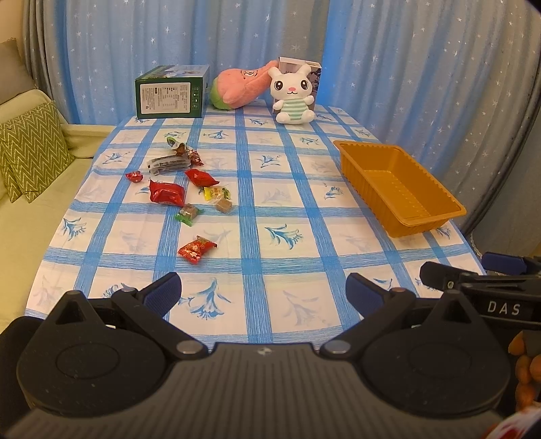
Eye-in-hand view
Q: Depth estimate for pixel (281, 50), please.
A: 0.797 metres
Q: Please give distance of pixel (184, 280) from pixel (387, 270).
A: 0.299 metres
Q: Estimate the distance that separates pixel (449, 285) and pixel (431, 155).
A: 1.180 metres
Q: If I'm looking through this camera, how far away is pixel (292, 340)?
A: 0.264 metres
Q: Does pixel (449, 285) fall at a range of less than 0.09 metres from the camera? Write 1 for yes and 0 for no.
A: 0
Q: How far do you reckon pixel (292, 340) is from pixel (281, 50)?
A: 0.923 metres
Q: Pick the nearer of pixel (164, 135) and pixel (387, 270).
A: pixel (387, 270)
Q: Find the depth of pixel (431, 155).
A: 1.023 metres
